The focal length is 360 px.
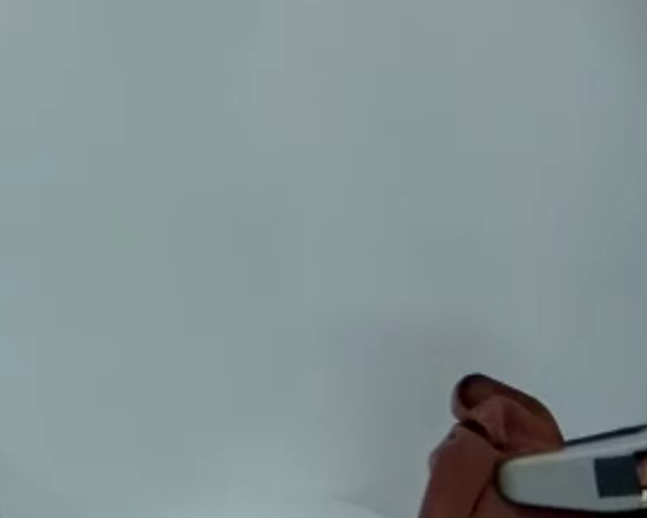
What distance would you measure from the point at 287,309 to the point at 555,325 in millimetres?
568

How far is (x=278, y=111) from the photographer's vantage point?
473mm

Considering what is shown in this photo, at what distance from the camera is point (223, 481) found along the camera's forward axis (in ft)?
1.466

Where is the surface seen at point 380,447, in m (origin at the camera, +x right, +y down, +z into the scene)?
(0.101, 0.310, 0.540)

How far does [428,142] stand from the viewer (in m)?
0.553

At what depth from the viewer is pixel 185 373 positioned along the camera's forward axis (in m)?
0.433

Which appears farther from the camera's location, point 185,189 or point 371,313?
point 371,313

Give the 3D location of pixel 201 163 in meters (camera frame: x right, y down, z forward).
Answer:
(-0.146, -0.121, 0.441)

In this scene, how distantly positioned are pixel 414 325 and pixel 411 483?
1.006 feet

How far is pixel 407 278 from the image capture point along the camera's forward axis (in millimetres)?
544

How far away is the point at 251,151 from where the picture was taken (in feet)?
1.518

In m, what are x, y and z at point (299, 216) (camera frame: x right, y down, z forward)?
(-0.031, -0.057, 0.485)

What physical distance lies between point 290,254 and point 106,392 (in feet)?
1.000

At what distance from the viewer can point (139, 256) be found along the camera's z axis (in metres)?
0.415

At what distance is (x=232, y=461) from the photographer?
0.453 metres

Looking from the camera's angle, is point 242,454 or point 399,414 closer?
point 242,454

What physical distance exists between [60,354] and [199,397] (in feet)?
0.626

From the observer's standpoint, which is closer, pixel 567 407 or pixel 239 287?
pixel 239 287

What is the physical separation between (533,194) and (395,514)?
65.4cm

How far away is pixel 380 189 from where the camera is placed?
1.724ft

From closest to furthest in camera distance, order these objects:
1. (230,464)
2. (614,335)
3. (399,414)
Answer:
(230,464) → (399,414) → (614,335)

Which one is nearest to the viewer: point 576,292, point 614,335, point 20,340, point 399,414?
point 20,340

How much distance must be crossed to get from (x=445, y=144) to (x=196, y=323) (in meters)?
0.451
